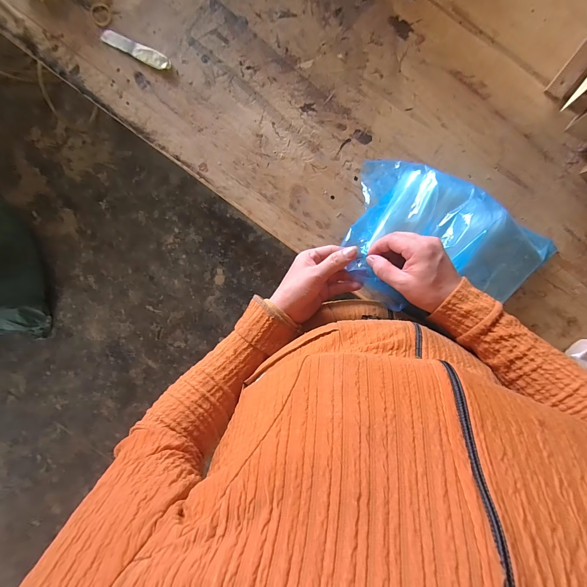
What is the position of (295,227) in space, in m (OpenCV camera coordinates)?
(0.003, -0.101, 0.448)

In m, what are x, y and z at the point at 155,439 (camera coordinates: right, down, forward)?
(-0.134, 0.141, 0.283)

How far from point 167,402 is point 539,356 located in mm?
384

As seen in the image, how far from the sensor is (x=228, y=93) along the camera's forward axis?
42.7cm

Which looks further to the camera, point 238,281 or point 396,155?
point 238,281

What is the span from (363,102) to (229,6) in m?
0.228

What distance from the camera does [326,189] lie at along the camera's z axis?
43.7cm

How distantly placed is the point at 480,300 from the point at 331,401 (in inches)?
9.20

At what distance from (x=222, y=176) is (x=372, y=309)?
29.7cm

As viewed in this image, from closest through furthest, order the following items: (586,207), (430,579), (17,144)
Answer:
1. (430,579)
2. (586,207)
3. (17,144)

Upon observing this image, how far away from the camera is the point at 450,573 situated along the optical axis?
11.4cm

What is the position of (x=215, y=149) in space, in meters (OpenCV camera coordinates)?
(-0.117, -0.215, 0.437)

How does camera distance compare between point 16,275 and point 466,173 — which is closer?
point 466,173

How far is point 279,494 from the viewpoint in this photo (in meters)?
0.135

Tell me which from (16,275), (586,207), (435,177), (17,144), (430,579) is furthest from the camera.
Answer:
(17,144)

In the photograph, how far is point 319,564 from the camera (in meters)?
0.117

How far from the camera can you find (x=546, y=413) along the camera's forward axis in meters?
0.190

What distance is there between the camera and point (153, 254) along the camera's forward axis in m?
1.314

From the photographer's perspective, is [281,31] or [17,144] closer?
[281,31]

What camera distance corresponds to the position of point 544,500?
0.471 ft

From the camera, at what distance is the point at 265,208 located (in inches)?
17.54

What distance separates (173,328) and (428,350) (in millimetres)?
1243

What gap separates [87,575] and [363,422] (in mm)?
150
